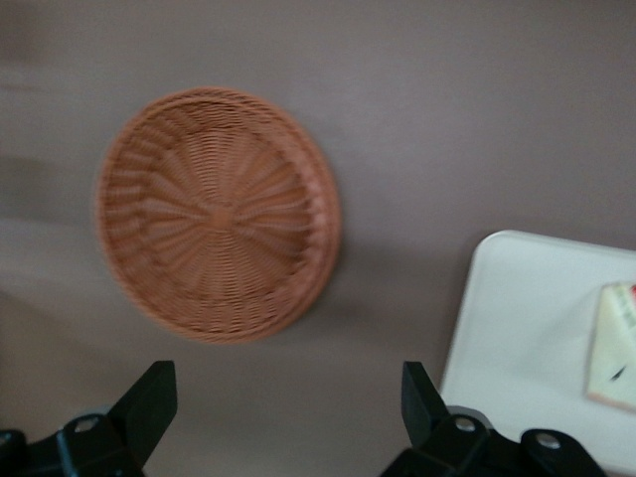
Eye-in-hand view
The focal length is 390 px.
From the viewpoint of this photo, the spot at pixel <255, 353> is 51.5 cm away.
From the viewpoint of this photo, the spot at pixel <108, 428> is 10.6 cm away.
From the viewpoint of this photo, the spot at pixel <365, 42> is 43.7 cm away.
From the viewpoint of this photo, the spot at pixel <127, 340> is 53.7 cm away.
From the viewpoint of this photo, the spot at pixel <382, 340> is 49.0 cm away.
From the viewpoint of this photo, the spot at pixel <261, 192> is 46.9 cm away.
